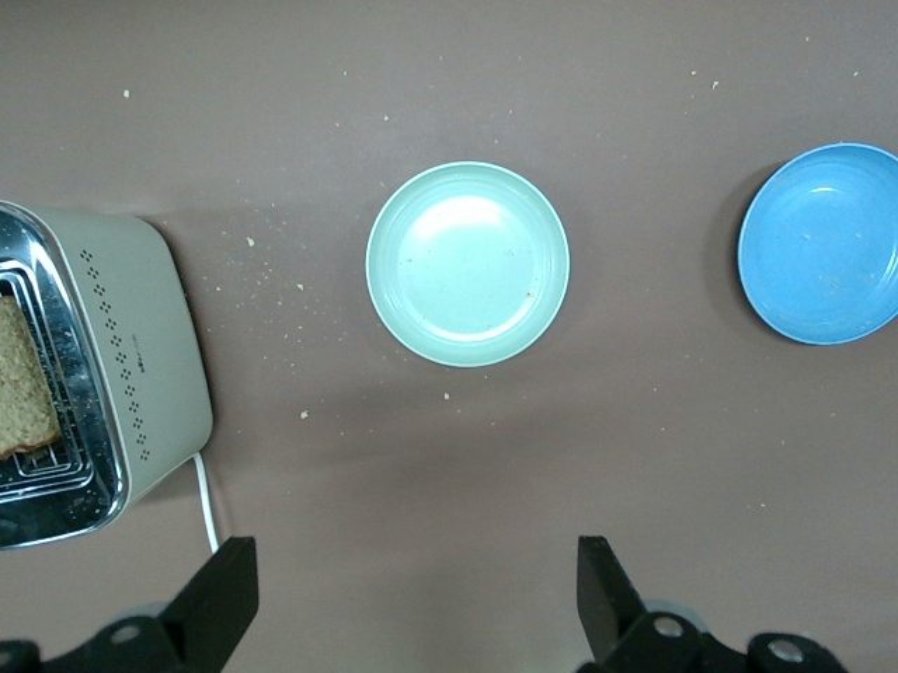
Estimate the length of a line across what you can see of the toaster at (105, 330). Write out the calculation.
Physical size ≈ 25.0 cm
Edge pixels: (105, 215), (105, 525)
Size in pixels = 525 − 215 = 310 px
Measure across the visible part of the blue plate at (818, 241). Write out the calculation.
Physical size ≈ 19.2 cm
Edge pixels: (818, 149), (818, 344)
Size in pixels = 344 − 149 = 195 px
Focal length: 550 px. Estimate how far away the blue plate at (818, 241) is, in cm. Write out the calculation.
Depth = focal length × physical size / size in pixels = 550 × 19.2 / 195 = 54.2 cm
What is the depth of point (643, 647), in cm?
9.9
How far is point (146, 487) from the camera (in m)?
0.43
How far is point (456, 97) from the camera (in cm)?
52.5
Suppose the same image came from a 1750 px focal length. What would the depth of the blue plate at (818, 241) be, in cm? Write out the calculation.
Depth = focal length × physical size / size in pixels = 1750 × 19.2 / 195 = 172.3 cm
